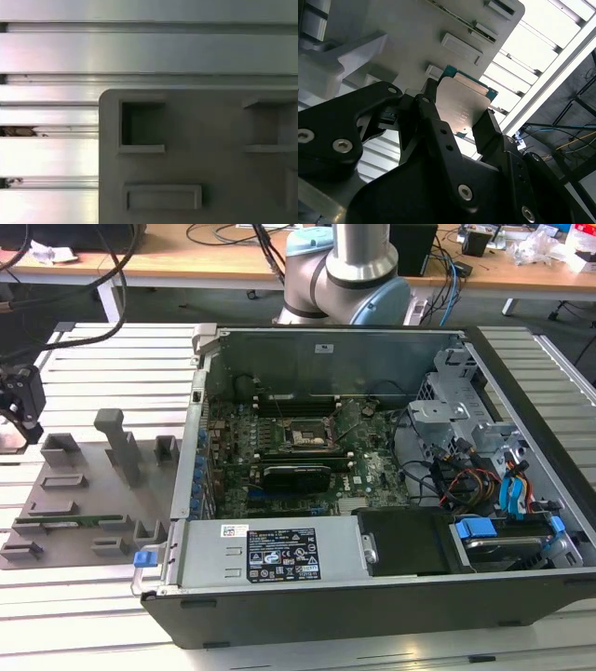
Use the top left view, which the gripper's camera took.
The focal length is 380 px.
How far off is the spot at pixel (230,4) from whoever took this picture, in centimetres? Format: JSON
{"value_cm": 29.6}
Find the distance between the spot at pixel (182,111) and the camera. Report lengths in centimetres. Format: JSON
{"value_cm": 28.2}
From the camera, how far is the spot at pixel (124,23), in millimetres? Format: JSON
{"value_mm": 294}
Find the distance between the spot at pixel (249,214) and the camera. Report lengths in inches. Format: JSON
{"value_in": 10.9}
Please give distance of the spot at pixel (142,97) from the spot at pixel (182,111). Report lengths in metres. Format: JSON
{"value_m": 0.047}
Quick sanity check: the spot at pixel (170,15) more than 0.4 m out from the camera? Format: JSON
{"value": false}
